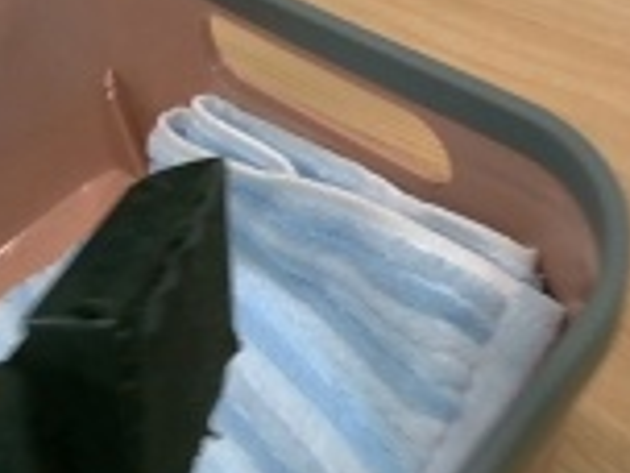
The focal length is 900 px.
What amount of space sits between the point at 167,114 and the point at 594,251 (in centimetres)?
15.1

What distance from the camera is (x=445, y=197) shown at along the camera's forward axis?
203 millimetres

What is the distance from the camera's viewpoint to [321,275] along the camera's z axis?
0.694 ft

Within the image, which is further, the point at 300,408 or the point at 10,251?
the point at 10,251

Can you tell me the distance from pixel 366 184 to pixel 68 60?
4.32 inches

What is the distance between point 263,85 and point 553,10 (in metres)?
0.142

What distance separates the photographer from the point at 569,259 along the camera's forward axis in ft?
0.573

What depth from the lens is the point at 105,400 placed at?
0.073 metres

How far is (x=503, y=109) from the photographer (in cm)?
17.3

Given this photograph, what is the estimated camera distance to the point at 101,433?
0.245ft

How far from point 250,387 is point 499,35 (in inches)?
6.89

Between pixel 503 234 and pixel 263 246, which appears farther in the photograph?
pixel 263 246

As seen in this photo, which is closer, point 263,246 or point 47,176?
point 263,246

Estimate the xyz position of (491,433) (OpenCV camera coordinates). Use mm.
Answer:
(26, 29, 134)

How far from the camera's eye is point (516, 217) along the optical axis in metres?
0.186

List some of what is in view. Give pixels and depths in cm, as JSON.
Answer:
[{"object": "basket", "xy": [586, 209], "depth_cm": 16.1}]

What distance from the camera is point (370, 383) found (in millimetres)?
200

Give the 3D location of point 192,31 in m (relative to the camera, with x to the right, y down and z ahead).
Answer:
(-0.032, -0.055, 0.242)
